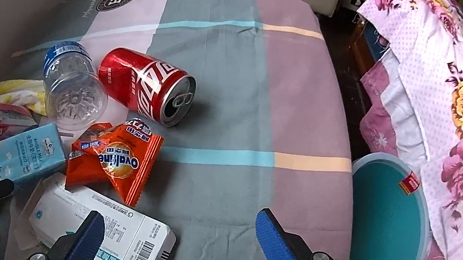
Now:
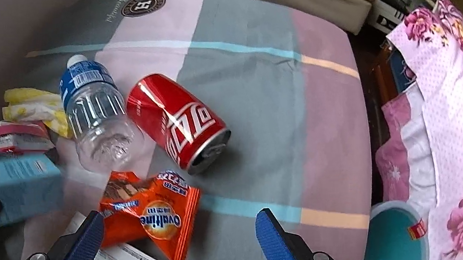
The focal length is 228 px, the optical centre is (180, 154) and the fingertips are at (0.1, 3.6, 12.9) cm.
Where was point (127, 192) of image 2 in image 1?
[94, 136]
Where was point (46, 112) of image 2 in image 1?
[29, 95]
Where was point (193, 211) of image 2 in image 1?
[152, 155]
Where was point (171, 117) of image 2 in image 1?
[139, 72]
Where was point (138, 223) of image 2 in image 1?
[98, 162]
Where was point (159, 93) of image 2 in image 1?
[127, 58]
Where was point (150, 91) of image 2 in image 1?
[119, 58]
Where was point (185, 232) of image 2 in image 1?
[142, 174]
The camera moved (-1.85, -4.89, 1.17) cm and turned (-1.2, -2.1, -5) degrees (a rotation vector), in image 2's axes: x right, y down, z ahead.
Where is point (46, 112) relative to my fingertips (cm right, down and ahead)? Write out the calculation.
In image 1: (29, 95)
Lens distortion: too large to triangulate
Estimated depth ≈ 24.7 cm
Right of the camera ≈ -16.9 cm
Down from the camera ≈ -5.3 cm
From the fingertips = (right, down, depth) − fingertips = (-16.9, -5.3, 24.7) − (0.1, 3.6, 12.9) = (-17.0, -8.9, 11.8) cm
Between the fingers? no
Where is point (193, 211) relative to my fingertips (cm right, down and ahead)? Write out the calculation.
In image 1: (152, 155)
Lens distortion: small
Corrected for the turn = (152, 155) rotated by (1.2, 2.1, 5) degrees = (161, 148)
Parallax in y = 148 − 211 = -63 px
Pixels from centre = 148 − 154 = -6 px
Depth = (focal length × move down − pixels from centre × move ahead) ÷ parallax = (228 × (-4.89) − (-6) × 1.17) ÷ (-63) = (-1114.92 − (-7.02)) ÷ (-63) = -1107.9 ÷ (-63) = 17.6 cm
Right of the camera = (x − centre x) × depth ÷ focal length = (193 − 180) × 17.6 ÷ 228 = 1.0 cm
Down from the camera = (y − centre y) × depth ÷ focal length = (211 − 154) × 17.6 ÷ 228 = 4.4 cm
From the fingertips = (right, down, depth) − fingertips = (1.0, 4.4, 17.6) − (0.1, 3.6, 12.9) = (0.9, 0.8, 4.7) cm
Between the fingers? no
